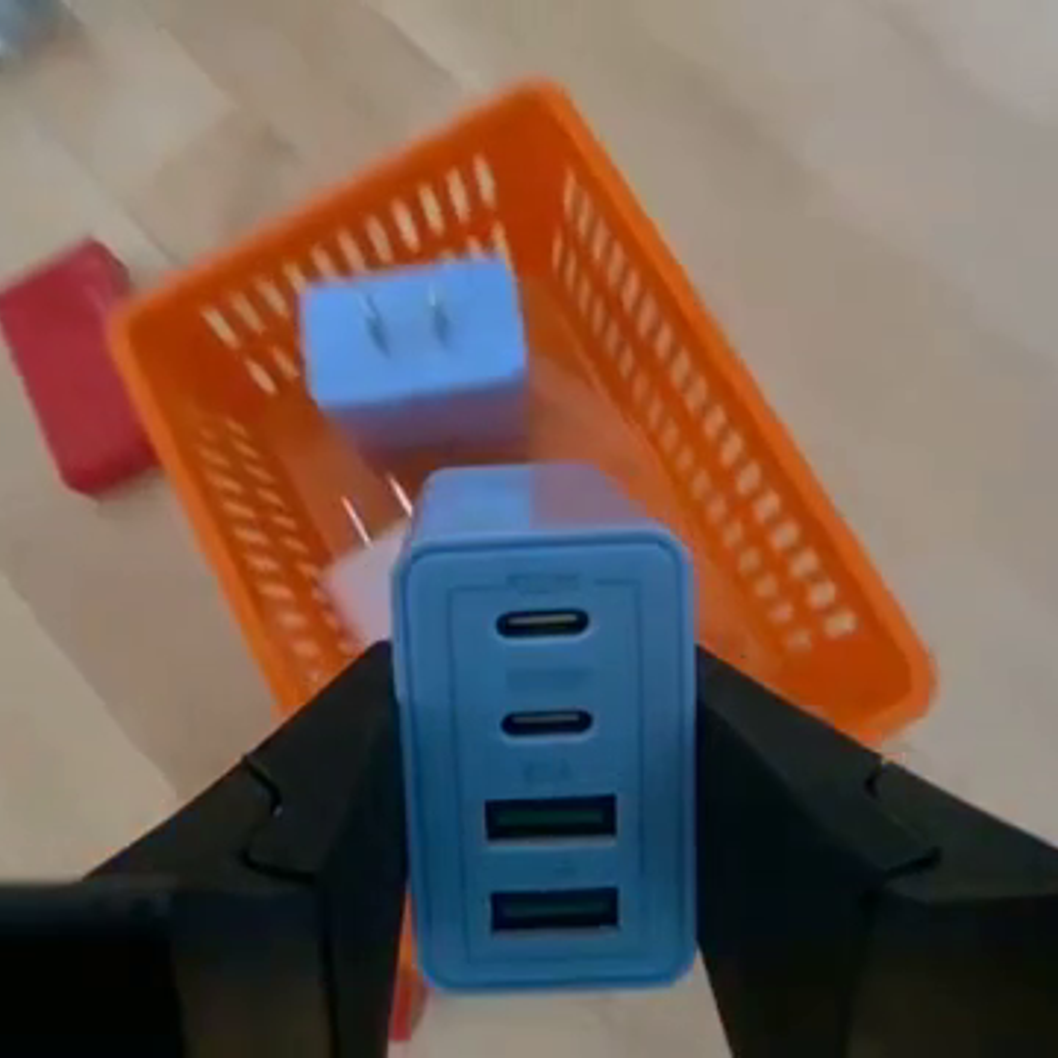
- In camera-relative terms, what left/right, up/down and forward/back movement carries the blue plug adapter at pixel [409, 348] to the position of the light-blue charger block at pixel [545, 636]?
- 1.7cm to the right, 4.6cm down, 11.1cm back.
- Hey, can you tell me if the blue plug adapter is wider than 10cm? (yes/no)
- No.
